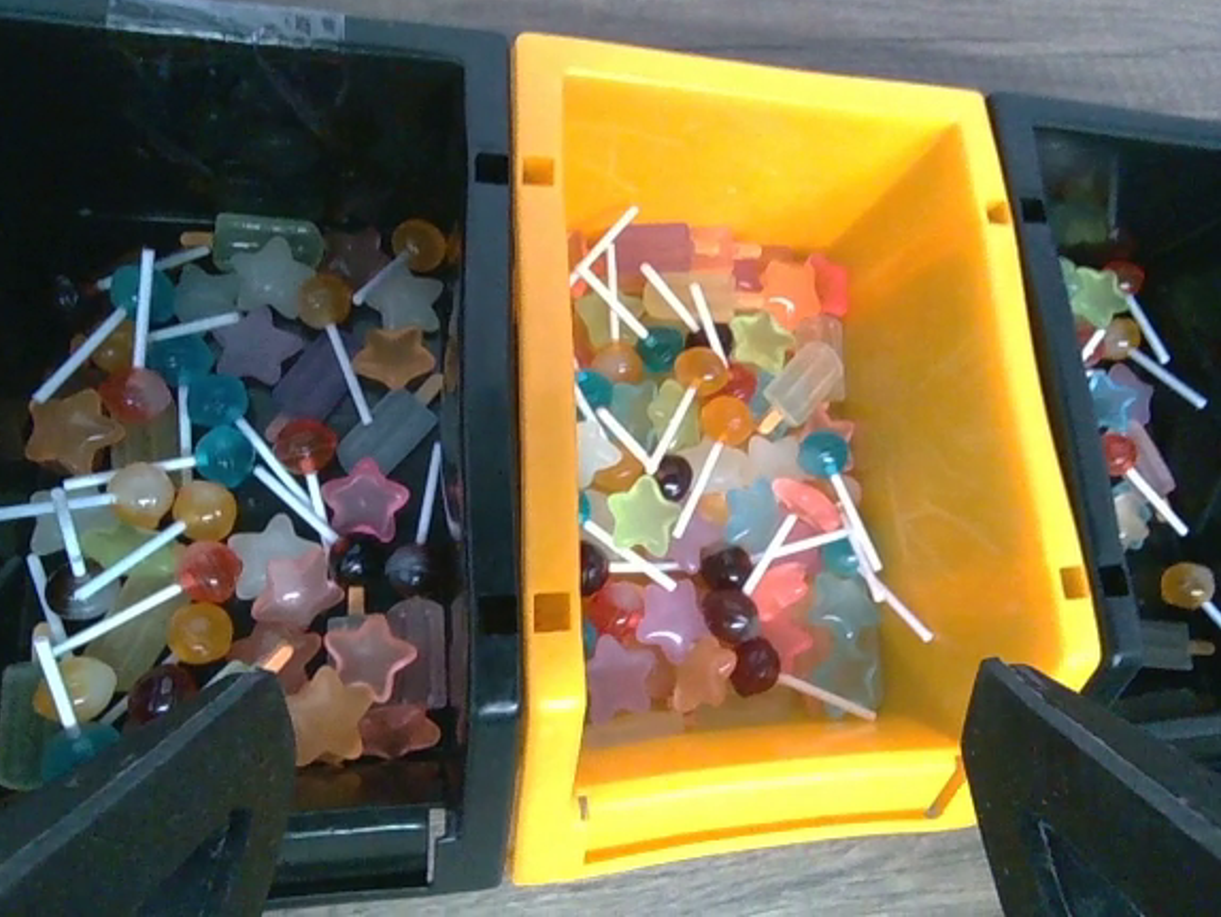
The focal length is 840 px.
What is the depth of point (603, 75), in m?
0.186
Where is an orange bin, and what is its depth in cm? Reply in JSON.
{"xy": [875, 173], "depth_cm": 22.5}
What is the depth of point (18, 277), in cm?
19.9
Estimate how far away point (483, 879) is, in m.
0.172
